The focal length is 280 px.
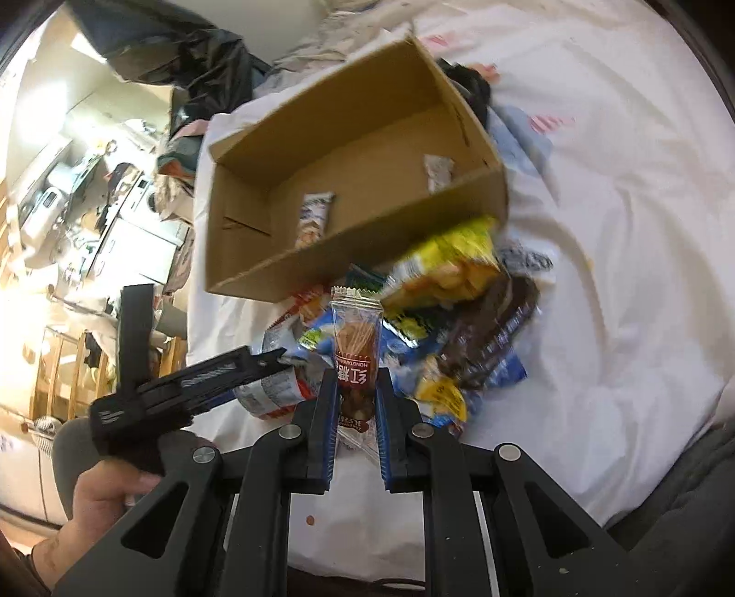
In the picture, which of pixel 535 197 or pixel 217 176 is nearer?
pixel 535 197

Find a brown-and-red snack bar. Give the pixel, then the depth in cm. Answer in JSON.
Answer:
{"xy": [357, 349], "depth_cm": 10.5}

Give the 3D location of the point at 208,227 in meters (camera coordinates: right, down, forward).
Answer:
(-0.174, -0.079, 0.271)

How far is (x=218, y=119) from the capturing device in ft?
1.740

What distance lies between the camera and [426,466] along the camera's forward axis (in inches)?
2.47

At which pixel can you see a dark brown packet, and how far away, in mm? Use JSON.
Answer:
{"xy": [495, 330], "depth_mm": 156}

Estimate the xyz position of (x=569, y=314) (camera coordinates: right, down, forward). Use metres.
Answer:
(0.137, 0.010, 0.156)

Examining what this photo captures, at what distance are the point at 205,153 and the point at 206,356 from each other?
464 millimetres

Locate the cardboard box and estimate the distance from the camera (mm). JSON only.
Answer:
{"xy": [321, 262], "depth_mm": 230}

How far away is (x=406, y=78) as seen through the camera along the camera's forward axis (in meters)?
0.231

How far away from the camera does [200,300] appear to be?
0.437m

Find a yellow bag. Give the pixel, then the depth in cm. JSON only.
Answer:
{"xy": [449, 270], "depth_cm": 15.7}

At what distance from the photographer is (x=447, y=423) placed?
0.151 meters

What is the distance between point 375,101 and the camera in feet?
0.853

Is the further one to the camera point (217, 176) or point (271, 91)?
point (271, 91)

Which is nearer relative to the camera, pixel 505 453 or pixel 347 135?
pixel 505 453

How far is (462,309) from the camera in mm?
173

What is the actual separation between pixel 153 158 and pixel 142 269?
1268mm

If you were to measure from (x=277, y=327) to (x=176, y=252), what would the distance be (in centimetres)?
282.5

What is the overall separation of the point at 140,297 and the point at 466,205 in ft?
0.765

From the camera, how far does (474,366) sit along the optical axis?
0.150 metres
